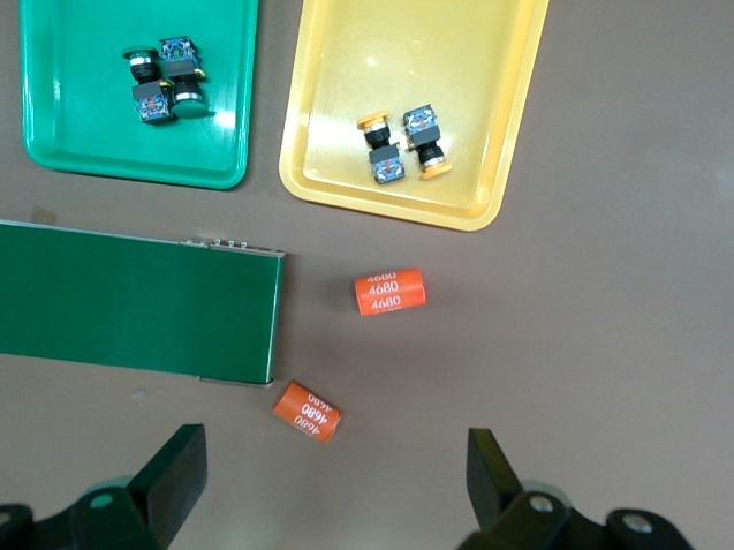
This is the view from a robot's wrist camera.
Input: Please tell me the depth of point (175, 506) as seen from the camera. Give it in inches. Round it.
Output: Point (175, 506) sits about 5 inches away.
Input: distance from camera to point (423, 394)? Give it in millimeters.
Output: About 601 millimeters from the camera.
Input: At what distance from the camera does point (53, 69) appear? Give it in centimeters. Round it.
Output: Estimated at 52 centimeters.
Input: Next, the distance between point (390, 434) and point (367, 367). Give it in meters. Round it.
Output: Best guess: 0.10 meters.
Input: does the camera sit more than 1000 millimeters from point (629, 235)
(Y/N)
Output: N
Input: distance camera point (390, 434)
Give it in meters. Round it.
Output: Depth: 0.61 meters.
